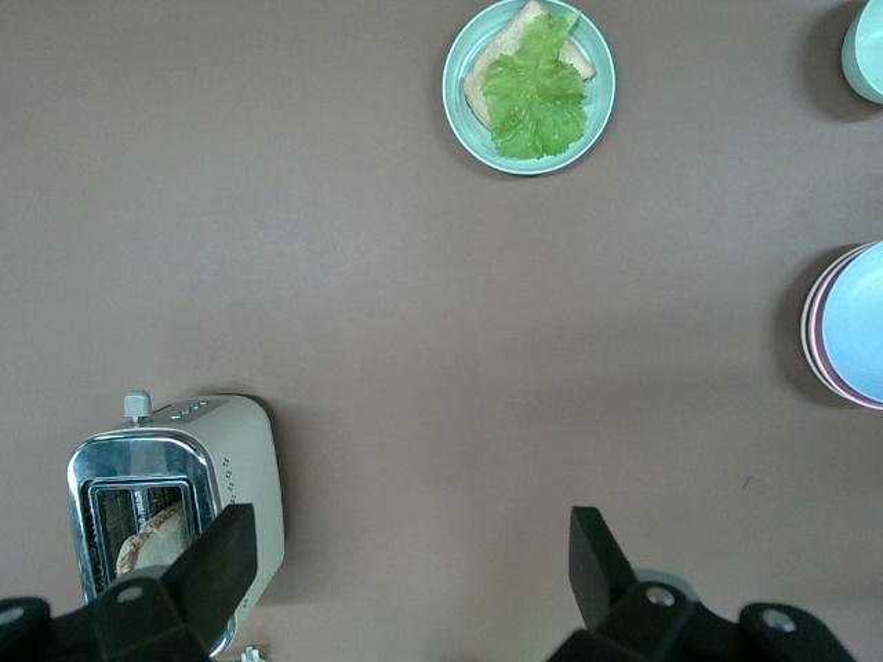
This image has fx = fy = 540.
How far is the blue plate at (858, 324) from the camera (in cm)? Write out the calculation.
Real size ≈ 14.8 cm
Edge pixels: (852, 259), (852, 386)
Apparent size = 386 - 259 = 127 px
Distance = focal length × real size / apparent size = 540 × 14.8 / 127 = 62.9 cm
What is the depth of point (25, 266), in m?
0.683
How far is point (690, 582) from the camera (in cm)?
70.5
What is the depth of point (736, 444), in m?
0.680
